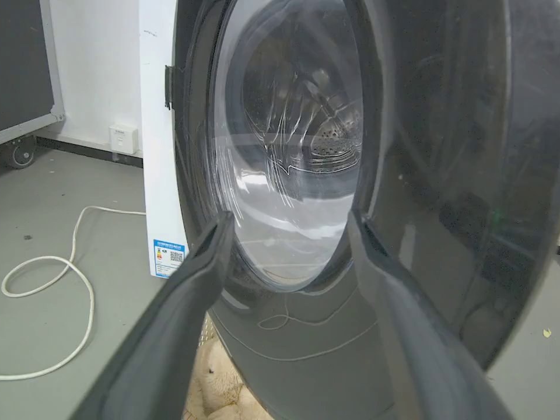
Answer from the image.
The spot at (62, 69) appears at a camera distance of 1018 mm.
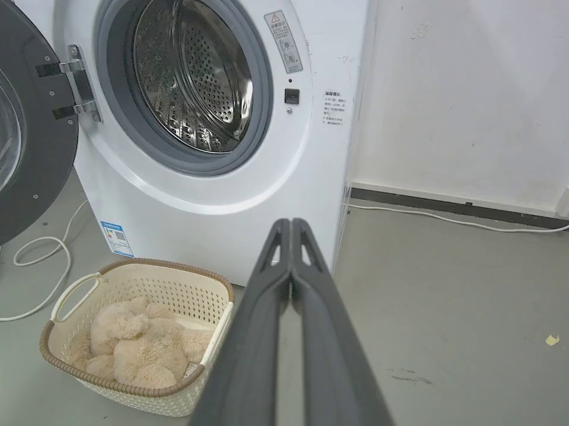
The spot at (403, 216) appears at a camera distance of 1017 mm.
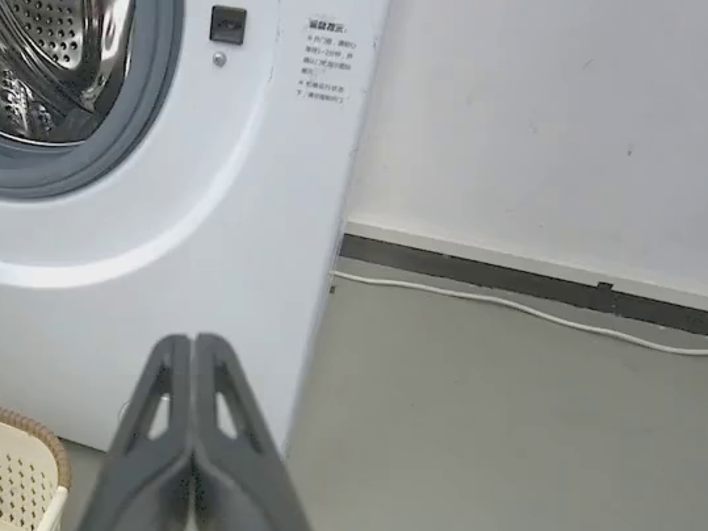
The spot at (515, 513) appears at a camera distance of 761 mm.
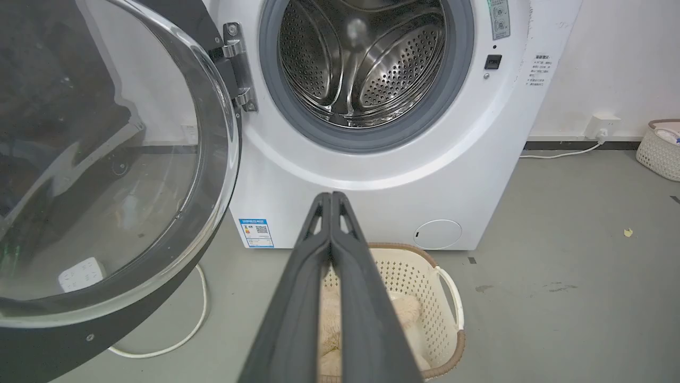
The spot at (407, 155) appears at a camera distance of 515 mm.
